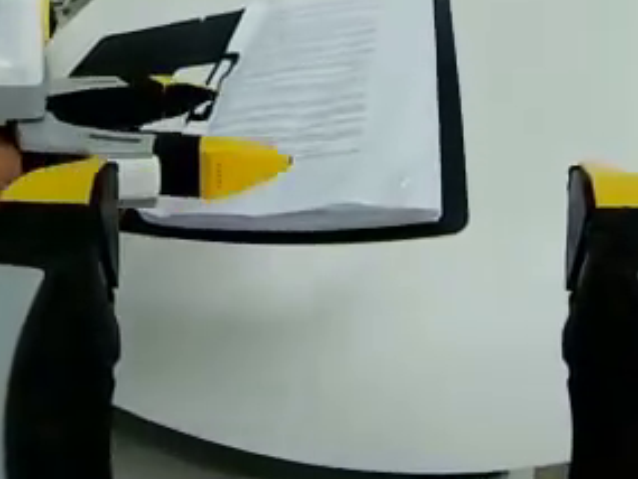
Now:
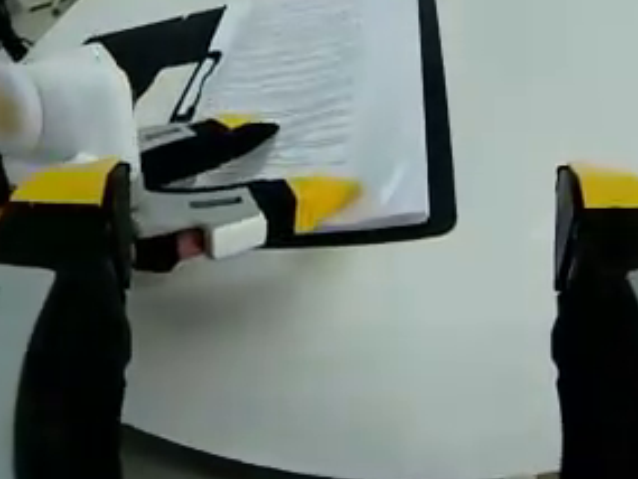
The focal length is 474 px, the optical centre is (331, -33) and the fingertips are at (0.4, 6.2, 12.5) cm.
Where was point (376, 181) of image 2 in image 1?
[389, 179]
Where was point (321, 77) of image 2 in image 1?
[335, 77]
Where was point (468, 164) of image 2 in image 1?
[481, 165]
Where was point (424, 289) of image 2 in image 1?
[437, 286]
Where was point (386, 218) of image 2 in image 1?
[399, 216]
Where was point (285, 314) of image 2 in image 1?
[298, 308]
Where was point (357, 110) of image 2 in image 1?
[371, 110]
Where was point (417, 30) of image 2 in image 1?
[432, 36]
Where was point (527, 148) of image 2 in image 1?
[538, 151]
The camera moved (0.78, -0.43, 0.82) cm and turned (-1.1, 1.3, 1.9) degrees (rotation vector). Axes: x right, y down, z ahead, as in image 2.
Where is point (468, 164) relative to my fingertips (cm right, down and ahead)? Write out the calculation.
Match in image 1: (481, 165)
Lens distortion: too large to triangulate
Estimated depth ≈ 25.9 cm
Right of the camera ≈ 8.2 cm
Down from the camera ≈ 11.9 cm
From the fingertips = (right, down, depth) - fingertips = (8.2, 11.9, 25.9) - (0.4, 6.2, 12.5) = (7.8, 5.7, 13.4) cm
Is that point where the fingertips would close? no
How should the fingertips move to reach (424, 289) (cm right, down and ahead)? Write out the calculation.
Match in image 1: (437, 286)
Lens distortion: too large to triangulate
Estimated depth ≈ 19.6 cm
Right of the camera ≈ 4.7 cm
Down from the camera ≈ 16.3 cm
From the fingertips = (right, down, depth) - fingertips = (4.7, 16.3, 19.6) - (0.4, 6.2, 12.5) = (4.3, 10.1, 7.1) cm
Is that point where the fingertips would close? no
